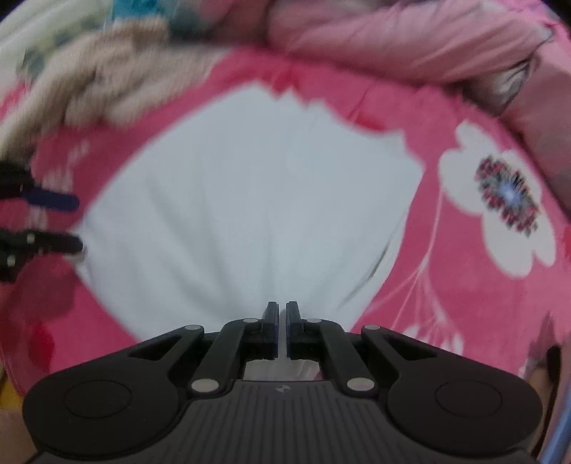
Input: Is it the case that point 414,53 lies farther from the camera than point 474,233?
Output: Yes.
Input: Out of point 160,50 and the bunched pink quilt located at 410,39, which is closer in?
Output: The bunched pink quilt located at 410,39.
Input: I'd like the distance from the camera to point 295,79.
Output: 13.0 in.
Input: Work out how far point 164,77 is from the camera's viewpoint.
Output: 12.3 in.
Input: How far away from the viewer does point 252,27 sit?
Output: 14.5 in.
Input: point 430,300 further than 20 in from cam
Output: No.
